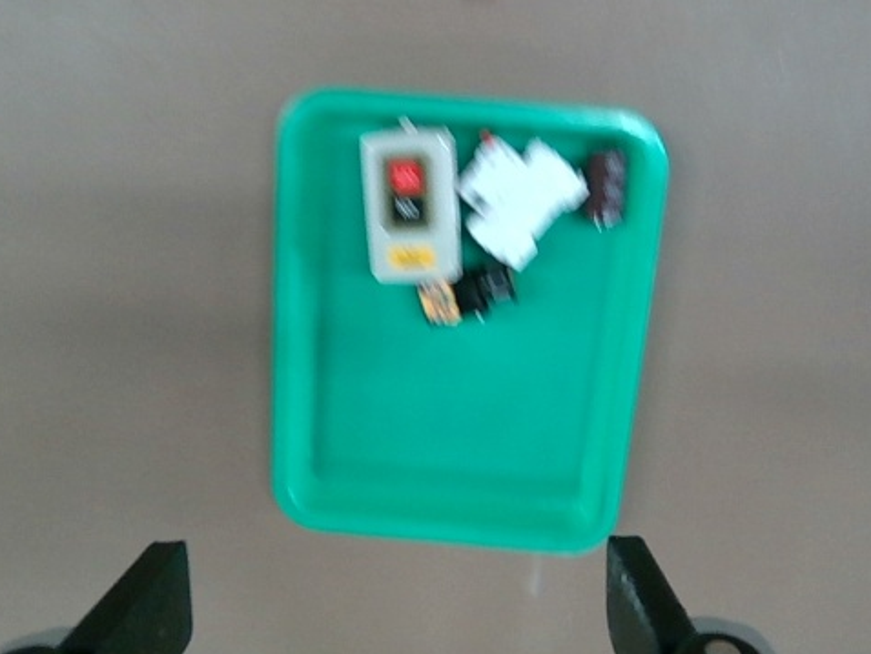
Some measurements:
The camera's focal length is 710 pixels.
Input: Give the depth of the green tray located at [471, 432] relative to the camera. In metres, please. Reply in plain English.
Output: The range from the camera to the green tray located at [471, 432] is 0.551 m.
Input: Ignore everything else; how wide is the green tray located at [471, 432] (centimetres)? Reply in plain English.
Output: The breadth of the green tray located at [471, 432] is about 26.3 cm.
